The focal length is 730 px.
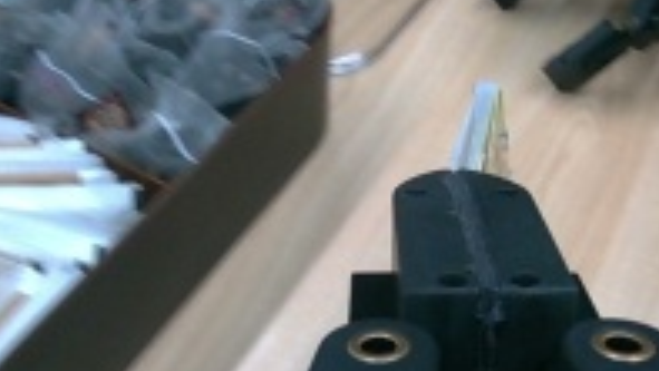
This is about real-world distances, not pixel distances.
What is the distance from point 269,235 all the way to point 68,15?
0.399ft

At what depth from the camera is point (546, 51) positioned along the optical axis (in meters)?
0.401

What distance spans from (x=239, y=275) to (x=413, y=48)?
17.1cm

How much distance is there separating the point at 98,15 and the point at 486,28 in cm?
20.8

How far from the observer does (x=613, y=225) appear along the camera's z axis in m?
0.318

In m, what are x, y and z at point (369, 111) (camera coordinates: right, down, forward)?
(0.021, -0.036, 0.364)

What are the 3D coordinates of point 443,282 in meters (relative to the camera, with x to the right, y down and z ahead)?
(0.014, 0.012, 0.089)

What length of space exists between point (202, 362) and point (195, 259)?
0.039 meters

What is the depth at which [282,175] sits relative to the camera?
0.318 metres

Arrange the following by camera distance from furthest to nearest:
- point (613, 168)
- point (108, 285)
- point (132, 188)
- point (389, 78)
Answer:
point (389, 78) → point (613, 168) → point (132, 188) → point (108, 285)

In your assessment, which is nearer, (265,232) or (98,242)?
(98,242)

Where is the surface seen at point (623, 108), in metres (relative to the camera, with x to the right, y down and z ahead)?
(0.155, -0.040, 0.371)

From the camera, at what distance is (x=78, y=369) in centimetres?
23.7

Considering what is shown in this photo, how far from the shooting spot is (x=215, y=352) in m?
0.273

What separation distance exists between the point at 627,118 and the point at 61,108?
10.47 inches

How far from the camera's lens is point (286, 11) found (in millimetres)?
313

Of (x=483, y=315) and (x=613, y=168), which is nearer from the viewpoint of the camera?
(x=483, y=315)

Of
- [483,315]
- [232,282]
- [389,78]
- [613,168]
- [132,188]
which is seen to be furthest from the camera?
[389,78]

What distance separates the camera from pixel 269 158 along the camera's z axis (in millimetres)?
301

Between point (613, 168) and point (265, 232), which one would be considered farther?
point (613, 168)

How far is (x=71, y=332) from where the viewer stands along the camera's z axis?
0.226 metres

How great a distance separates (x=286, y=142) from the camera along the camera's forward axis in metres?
0.307
